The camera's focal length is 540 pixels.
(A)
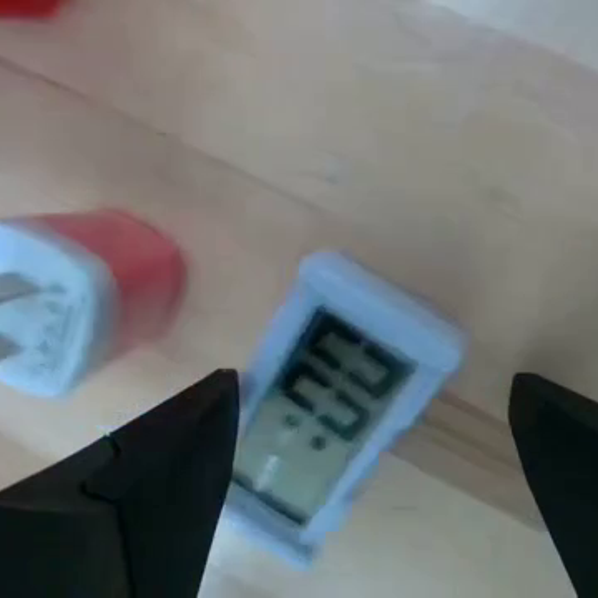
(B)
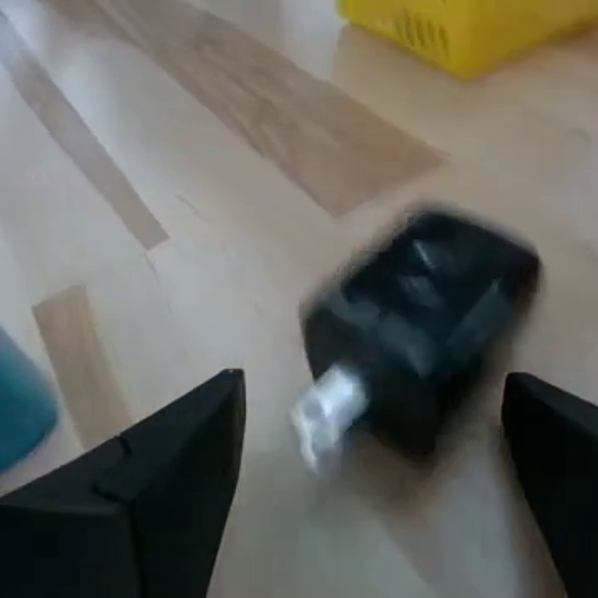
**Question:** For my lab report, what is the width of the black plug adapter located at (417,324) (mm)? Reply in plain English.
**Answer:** In reality, the black plug adapter located at (417,324) is 32 millimetres wide.

